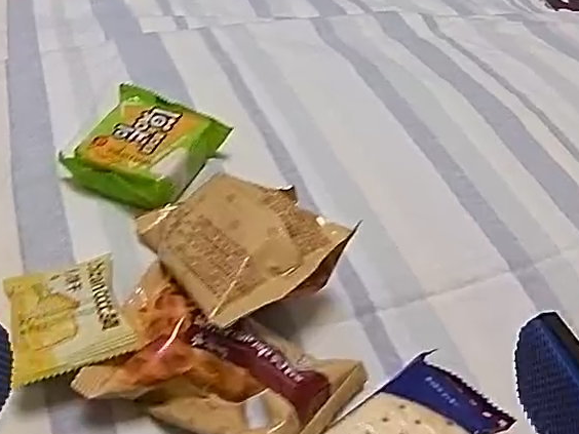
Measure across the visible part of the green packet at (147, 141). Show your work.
True span ≈ 7.0 cm
Endpoints: (102, 198), (178, 104)
Apparent span = sqrt((178 - 102)^2 + (198 - 104)^2) = 121 px
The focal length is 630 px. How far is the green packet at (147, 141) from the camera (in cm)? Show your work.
Depth = focal length * true span / apparent span = 630 * 7.0 / 121 = 36.4 cm
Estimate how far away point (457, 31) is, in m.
0.549
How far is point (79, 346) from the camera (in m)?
0.237
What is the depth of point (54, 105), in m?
0.401
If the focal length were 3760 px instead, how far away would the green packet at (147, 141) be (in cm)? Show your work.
Depth = focal length * true span / apparent span = 3760 * 7.0 / 121 = 217.5 cm
